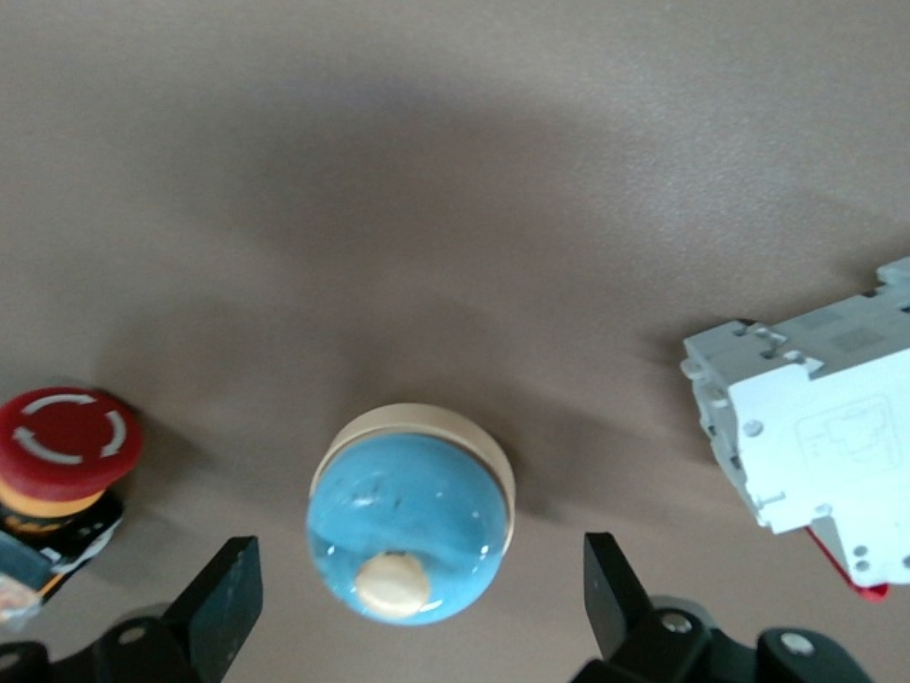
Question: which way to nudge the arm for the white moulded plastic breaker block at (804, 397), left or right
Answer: right

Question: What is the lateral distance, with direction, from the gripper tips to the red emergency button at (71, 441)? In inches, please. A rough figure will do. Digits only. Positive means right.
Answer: -4

